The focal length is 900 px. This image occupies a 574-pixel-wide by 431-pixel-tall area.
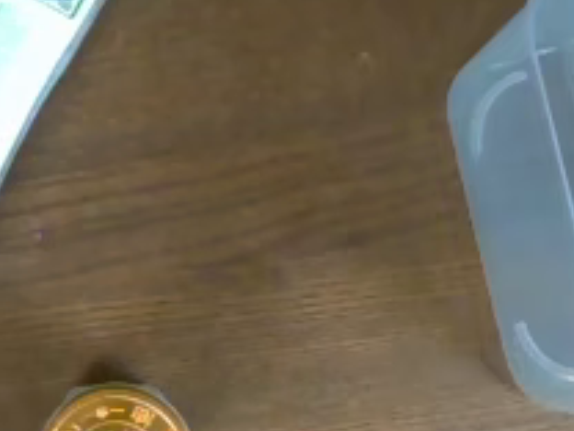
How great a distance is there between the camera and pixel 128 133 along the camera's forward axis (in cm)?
27.7

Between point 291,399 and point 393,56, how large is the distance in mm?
113

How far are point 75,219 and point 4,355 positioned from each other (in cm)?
4.6

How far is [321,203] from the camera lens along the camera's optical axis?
0.285m

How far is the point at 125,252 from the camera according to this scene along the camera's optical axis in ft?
0.886

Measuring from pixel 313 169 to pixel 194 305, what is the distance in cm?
5.6

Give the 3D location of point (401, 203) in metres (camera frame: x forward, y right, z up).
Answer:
(0.290, 0.035, 0.003)

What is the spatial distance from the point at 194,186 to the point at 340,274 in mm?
53

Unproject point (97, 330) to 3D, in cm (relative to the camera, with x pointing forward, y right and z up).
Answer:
(26.4, -5.7, -3.5)

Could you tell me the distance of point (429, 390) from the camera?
28.1cm

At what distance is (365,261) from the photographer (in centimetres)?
28.4

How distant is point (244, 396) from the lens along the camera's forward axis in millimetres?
270

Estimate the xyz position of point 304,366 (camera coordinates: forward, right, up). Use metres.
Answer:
(0.275, 0.005, -0.046)

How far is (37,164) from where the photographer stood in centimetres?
27.0

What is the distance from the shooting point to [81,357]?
0.262m

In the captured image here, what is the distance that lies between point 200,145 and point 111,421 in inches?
4.00

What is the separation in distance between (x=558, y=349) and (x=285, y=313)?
7.8 centimetres

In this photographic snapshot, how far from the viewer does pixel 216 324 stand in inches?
10.70
